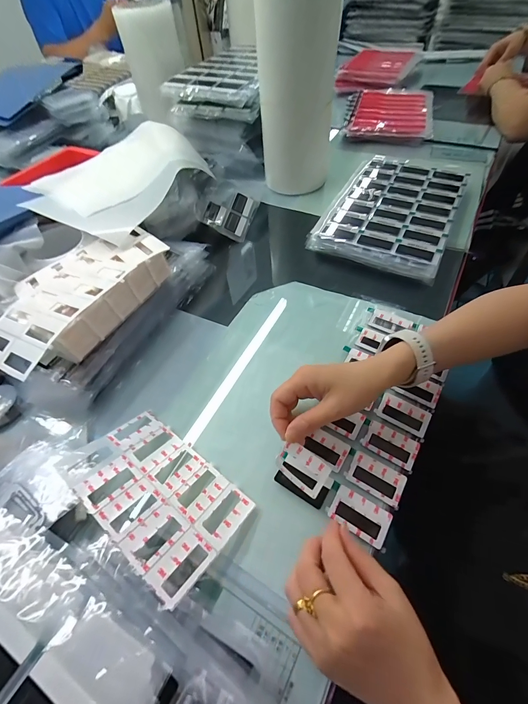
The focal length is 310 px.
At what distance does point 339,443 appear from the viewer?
345 mm

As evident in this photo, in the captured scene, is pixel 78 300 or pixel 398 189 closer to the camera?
pixel 78 300

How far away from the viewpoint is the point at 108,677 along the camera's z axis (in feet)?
0.58

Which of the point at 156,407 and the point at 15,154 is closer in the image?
the point at 156,407

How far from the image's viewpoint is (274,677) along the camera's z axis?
0.809 ft

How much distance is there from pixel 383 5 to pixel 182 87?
4.478 feet

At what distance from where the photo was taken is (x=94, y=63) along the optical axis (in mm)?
1065

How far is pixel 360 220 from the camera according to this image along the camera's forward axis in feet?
1.77

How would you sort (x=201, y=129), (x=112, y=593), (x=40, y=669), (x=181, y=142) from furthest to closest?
(x=201, y=129)
(x=181, y=142)
(x=112, y=593)
(x=40, y=669)

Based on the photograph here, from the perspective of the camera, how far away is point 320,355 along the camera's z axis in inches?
16.62

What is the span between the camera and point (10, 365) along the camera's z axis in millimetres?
326

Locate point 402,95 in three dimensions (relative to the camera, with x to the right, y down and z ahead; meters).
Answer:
(0.385, -0.714, 0.868)

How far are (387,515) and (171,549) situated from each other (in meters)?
0.20

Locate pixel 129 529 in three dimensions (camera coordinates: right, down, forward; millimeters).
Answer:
(-122, 161, 282)

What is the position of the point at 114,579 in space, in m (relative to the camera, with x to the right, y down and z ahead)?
(-0.124, 0.189, 0.259)

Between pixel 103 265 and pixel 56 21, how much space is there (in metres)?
1.59

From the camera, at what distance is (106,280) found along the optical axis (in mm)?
369

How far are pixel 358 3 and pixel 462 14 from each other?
0.47 meters

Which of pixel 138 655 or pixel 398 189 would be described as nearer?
pixel 138 655

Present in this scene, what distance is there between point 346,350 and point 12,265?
1.528 ft

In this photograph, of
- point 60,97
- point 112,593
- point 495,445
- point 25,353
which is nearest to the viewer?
point 112,593

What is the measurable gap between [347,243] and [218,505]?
42.5 cm

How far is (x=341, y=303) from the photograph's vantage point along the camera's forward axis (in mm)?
478
